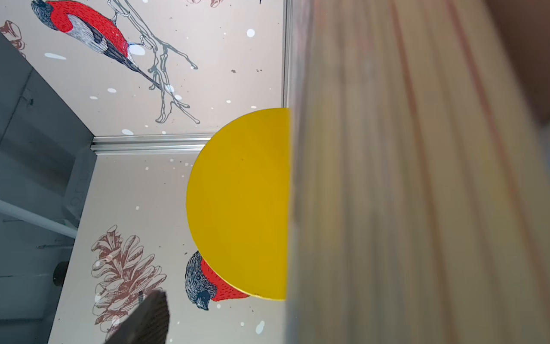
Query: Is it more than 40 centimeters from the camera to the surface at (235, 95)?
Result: yes
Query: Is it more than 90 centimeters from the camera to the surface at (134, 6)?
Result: no
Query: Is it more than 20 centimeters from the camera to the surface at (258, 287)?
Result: yes
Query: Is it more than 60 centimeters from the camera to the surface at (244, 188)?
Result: no
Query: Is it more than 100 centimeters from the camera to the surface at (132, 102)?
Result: no
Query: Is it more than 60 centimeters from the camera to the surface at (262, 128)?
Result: no
